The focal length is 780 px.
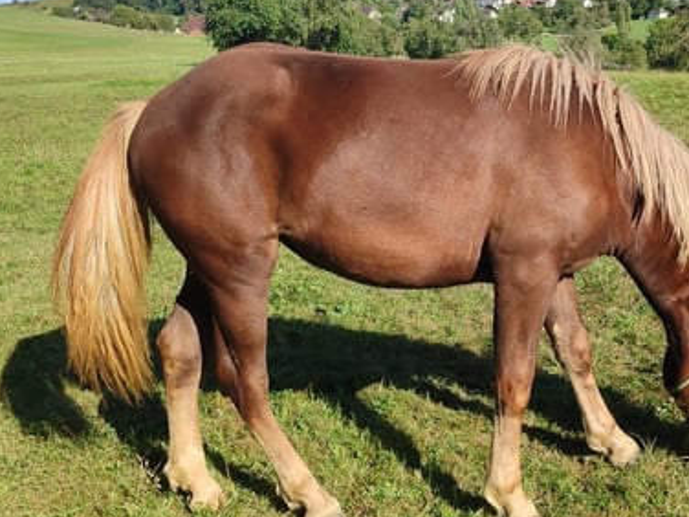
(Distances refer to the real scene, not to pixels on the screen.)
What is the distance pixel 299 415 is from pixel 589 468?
5.75 feet

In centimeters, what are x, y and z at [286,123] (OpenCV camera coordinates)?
(-24, -59, 349)

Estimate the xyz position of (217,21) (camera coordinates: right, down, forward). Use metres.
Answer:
(-8.61, -16.60, 56.86)

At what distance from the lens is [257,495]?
408cm

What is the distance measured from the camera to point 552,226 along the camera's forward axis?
10.8ft

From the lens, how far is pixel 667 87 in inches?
724

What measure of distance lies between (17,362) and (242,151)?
326cm

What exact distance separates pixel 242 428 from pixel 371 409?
76cm

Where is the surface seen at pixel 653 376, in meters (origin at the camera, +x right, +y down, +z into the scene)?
(1.99, 0.77, 4.79)

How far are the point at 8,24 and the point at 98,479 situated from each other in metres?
78.9

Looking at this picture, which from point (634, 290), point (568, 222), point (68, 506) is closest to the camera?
point (568, 222)

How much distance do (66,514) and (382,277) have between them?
192 cm

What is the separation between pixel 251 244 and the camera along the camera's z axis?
140 inches

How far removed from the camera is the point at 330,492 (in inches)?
158

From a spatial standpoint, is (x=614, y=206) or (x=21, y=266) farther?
(x=21, y=266)

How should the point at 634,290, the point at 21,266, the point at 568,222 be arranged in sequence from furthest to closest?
1. the point at 21,266
2. the point at 634,290
3. the point at 568,222

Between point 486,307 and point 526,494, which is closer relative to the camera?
point 526,494

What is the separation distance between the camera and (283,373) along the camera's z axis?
215 inches

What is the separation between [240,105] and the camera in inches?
139

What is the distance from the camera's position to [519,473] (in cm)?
356

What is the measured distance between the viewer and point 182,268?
26.8ft

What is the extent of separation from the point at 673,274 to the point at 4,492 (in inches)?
138

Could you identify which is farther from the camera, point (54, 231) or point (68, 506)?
point (54, 231)
